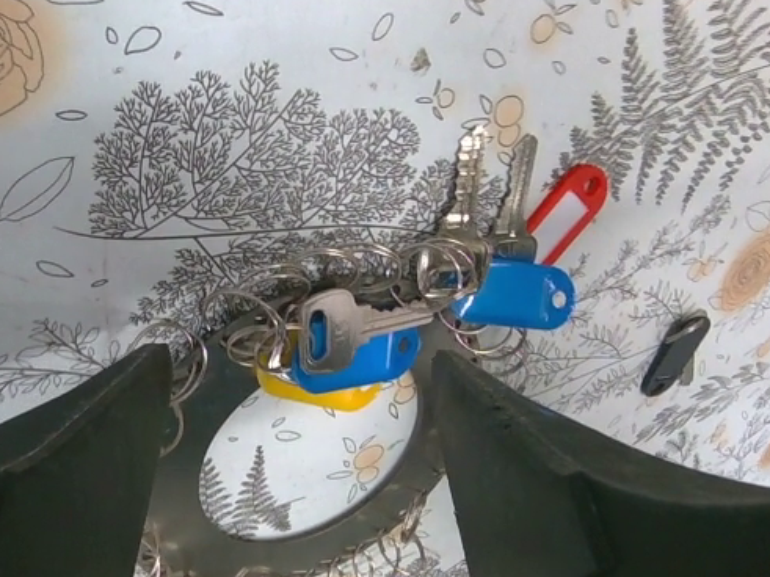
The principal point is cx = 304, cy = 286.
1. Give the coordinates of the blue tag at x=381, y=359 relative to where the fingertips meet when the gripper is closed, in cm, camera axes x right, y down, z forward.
(2.6, 0.5, 4.3)
